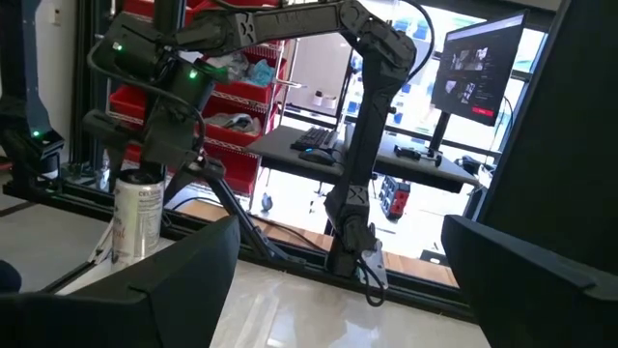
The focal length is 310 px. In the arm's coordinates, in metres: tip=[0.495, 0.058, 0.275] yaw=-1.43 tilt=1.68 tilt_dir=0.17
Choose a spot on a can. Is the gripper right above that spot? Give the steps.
Can: at (135, 217)
Where the gripper would land: below the picture
Offset right in the picture: about -0.209 m
Offset up in the picture: about 0.273 m
Picture right, in the arm's axes = (cos(yaw), sin(yaw)) = (cos(-1.43), sin(-1.43)) = (0.140, -0.990)
Picture up, in the arm's axes = (-sin(yaw), cos(yaw)) = (0.990, 0.140)
Move = offset right * picture right + offset up * picture up = -0.209 * (0.140, -0.990) + 0.273 * (0.990, 0.140) = (0.241, 0.245) m
New position = tip + move = (0.495, 0.058) + (0.241, 0.245) = (0.736, 0.303) m
Length of the move = sqrt(0.241^2 + 0.245^2) = 0.344 m
Lined up (within 0.02 m)? 0.344 >= 0.02, so no
